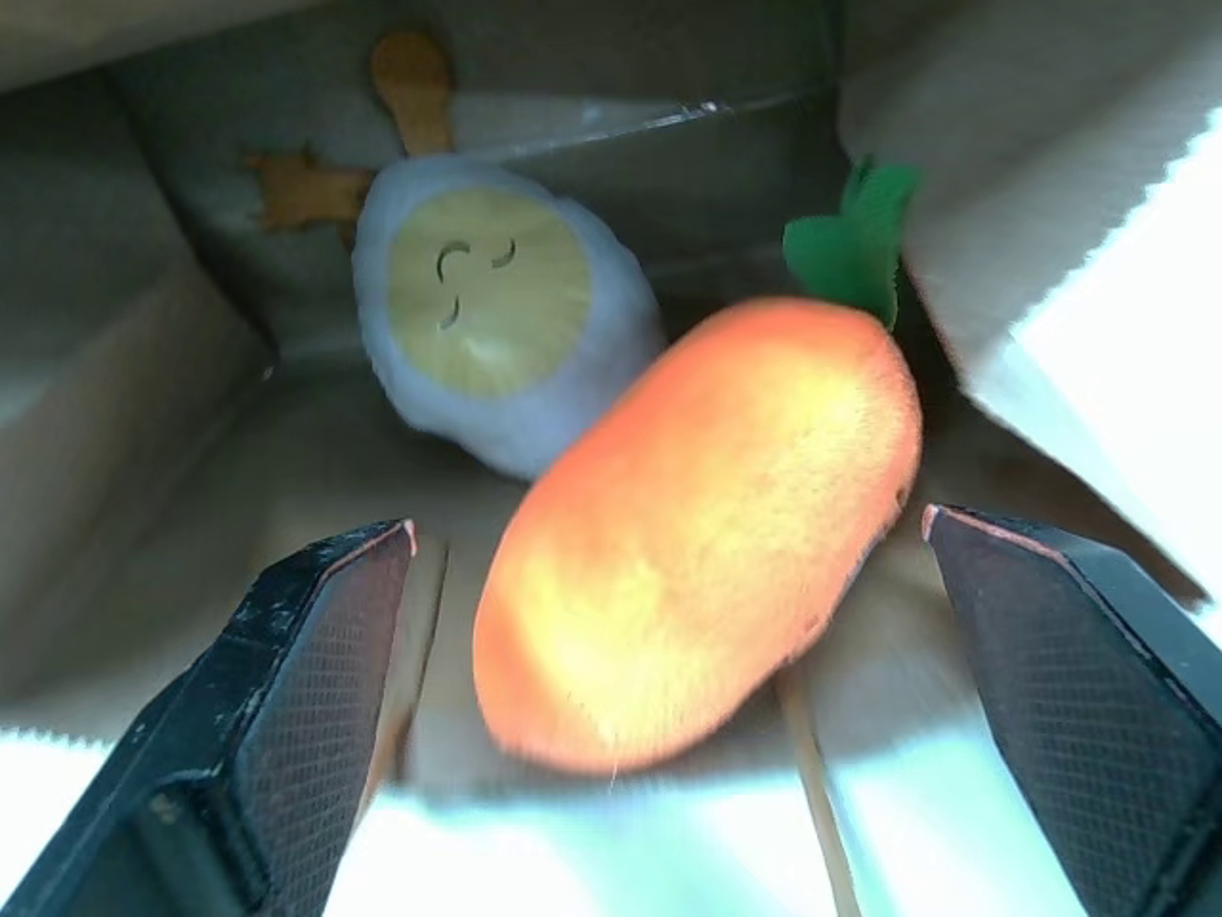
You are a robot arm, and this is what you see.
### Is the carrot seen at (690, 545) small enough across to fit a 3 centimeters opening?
no

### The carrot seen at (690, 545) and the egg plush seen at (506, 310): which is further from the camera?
the egg plush

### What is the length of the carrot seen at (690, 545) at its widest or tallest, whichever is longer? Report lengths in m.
0.086 meters

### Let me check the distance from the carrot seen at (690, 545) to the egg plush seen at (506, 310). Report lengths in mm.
76 millimeters

